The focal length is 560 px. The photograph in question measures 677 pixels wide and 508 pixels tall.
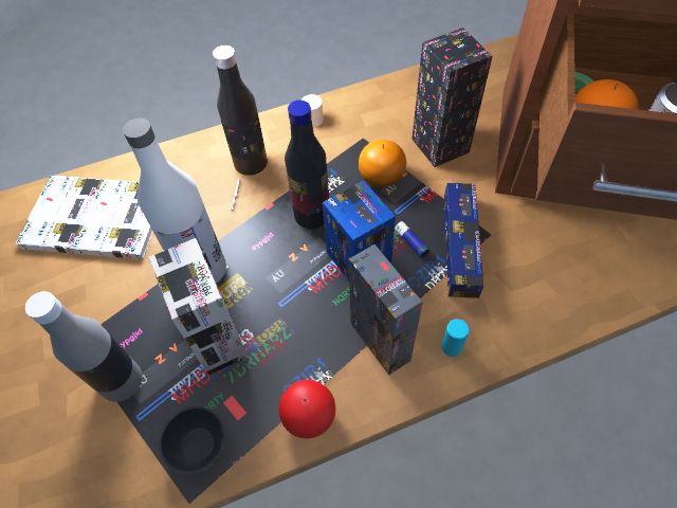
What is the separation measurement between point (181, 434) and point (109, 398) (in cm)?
11.3

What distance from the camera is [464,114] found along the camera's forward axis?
2.903ft

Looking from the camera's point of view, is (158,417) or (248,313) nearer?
(158,417)

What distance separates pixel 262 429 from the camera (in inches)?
28.77

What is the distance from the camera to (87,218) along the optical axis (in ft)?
2.979

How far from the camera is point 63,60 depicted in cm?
244.4

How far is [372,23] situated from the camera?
2511mm

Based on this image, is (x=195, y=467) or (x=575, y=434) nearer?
(x=195, y=467)

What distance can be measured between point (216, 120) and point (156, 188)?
1.634 metres

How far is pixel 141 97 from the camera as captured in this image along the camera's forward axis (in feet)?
7.543

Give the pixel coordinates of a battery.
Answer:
(412,239)

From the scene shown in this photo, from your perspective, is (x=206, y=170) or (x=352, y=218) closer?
(x=352, y=218)

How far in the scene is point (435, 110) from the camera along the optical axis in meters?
0.877

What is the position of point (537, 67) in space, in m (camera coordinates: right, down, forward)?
(0.255, -0.239, 0.712)

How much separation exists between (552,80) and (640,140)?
177 millimetres

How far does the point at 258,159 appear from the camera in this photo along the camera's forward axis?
945mm

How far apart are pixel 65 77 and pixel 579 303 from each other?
233.9 centimetres

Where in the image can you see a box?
(462, 241)

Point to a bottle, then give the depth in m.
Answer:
[171,199], 0.681 m

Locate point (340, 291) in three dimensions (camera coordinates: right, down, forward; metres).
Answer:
(0.002, 0.057, 0.837)
